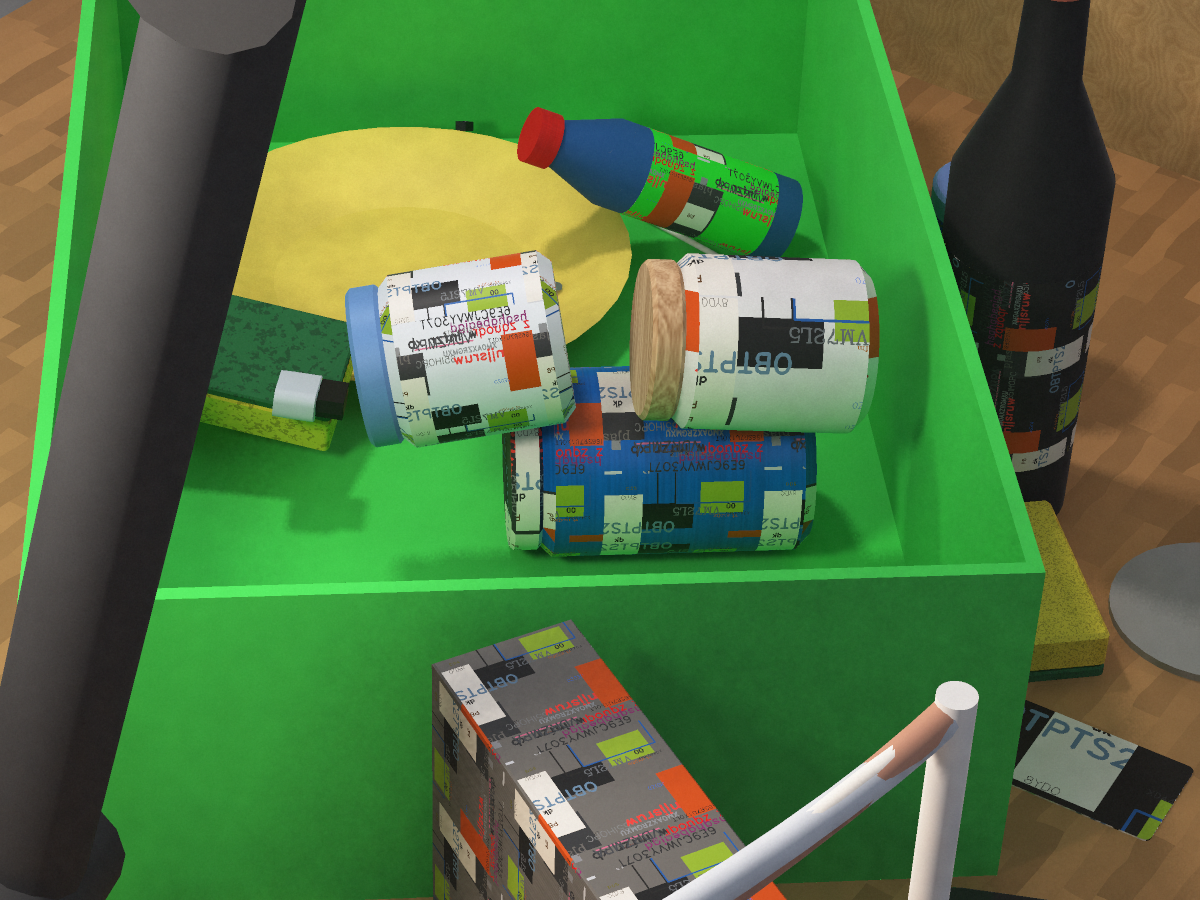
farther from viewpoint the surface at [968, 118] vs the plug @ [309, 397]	surface at [968, 118]
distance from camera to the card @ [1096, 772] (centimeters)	133
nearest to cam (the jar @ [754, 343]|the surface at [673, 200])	jar @ [754, 343]
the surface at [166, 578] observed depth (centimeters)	141
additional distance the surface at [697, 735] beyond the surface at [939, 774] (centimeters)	32
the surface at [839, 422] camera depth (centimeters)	135
